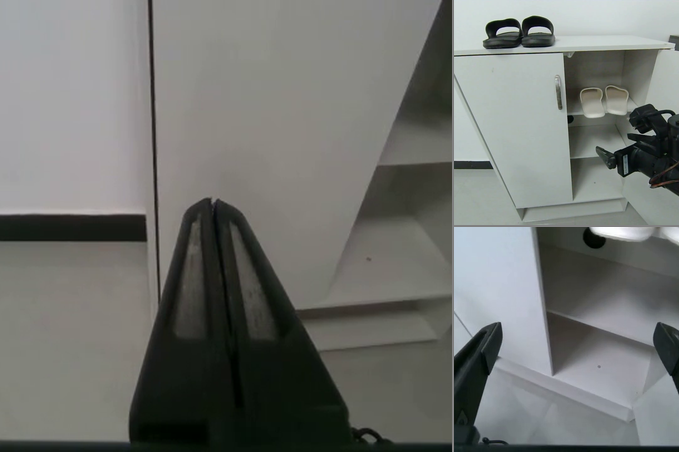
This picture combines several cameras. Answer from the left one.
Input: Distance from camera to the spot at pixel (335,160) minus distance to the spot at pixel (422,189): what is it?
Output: Something like -25.7 cm.
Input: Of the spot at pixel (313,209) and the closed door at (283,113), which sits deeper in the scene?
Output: That would be the spot at pixel (313,209).
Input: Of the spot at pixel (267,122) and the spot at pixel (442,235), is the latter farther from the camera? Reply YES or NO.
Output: YES
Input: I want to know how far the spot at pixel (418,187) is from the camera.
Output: I'd say 63.2 cm.
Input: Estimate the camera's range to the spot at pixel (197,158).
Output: Its depth is about 32.9 cm.
